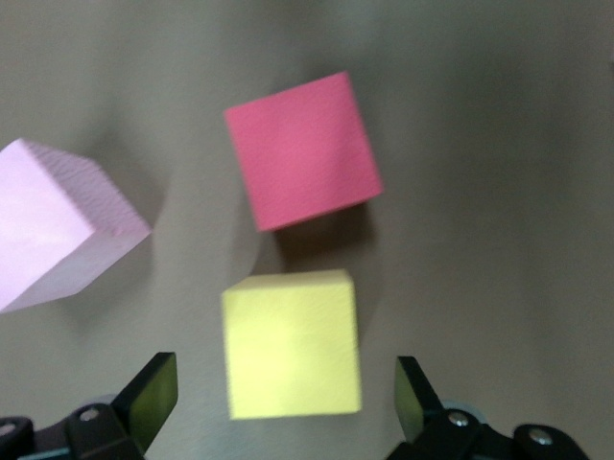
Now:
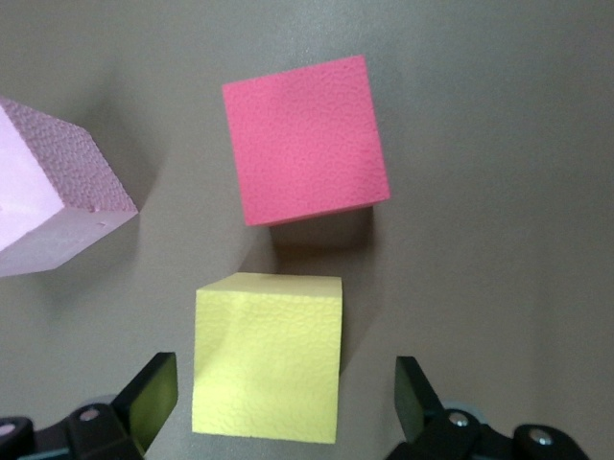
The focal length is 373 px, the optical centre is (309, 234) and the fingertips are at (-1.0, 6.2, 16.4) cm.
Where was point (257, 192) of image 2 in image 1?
[264, 200]
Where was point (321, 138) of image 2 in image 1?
[317, 147]
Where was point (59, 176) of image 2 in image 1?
[84, 205]
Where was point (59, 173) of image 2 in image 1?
[84, 203]
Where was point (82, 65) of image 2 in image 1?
[83, 102]
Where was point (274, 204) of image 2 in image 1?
[281, 210]
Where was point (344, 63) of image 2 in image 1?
[330, 80]
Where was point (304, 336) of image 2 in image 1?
[320, 321]
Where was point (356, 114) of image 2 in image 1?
[345, 123]
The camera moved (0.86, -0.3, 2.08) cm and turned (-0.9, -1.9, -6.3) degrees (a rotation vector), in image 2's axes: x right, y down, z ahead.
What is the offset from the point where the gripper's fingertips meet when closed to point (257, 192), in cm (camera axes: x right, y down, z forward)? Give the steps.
Same point in image 1: (264, 200)
Lens distortion: small
Corrected for the turn = (264, 200) rotated by (0.9, 1.9, 6.3) degrees = (281, 190)
Shift in x = 281 − 257 = 24 px
Pixels from centre = 281 − 309 = -28 px
Depth = (focal length × move right − pixels from centre × move ahead) / shift = (373 × 0.86 − (-28) × 2.08) / 24 = (320.78 − (-58.24)) / 24 = 379.02 / 24 = 15.8 cm
Right of the camera = (x − centre x) × depth / focal length = (257 − 309) × 15.8 / 373 = -2.2 cm
Down from the camera = (y − centre y) × depth / focal length = (192 − 234) × 15.8 / 373 = -1.8 cm
From the fingertips = (right, down, depth) − fingertips = (-2.2, -1.8, 15.8) − (-1.0, 6.2, 16.4) = (-1.2, -8.0, -0.6) cm
Is that point where the fingertips would close? no
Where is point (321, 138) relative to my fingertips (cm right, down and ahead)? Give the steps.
Same point in image 1: (317, 147)
Lens distortion: small
Corrected for the turn = (317, 147) rotated by (0.9, 1.9, 6.3) degrees = (339, 143)
Shift in x = 339 − 321 = 18 px
Pixels from centre = 339 − 309 = 30 px
Depth = (focal length × move right − pixels from centre × move ahead) / shift = (373 × 0.86 − 30 × 2.08) / 18 = (320.78 − 62.4) / 18 = 258.38 / 18 = 14.4 cm
Right of the camera = (x − centre x) × depth / focal length = (321 − 309) × 14.4 / 373 = 0.5 cm
Down from the camera = (y − centre y) × depth / focal length = (138 − 234) × 14.4 / 373 = -3.7 cm
From the fingertips = (right, down, depth) − fingertips = (0.5, -3.7, 14.4) − (-1.0, 6.2, 16.4) = (1.5, -9.9, -2.0) cm
Is that point where the fingertips would close? no
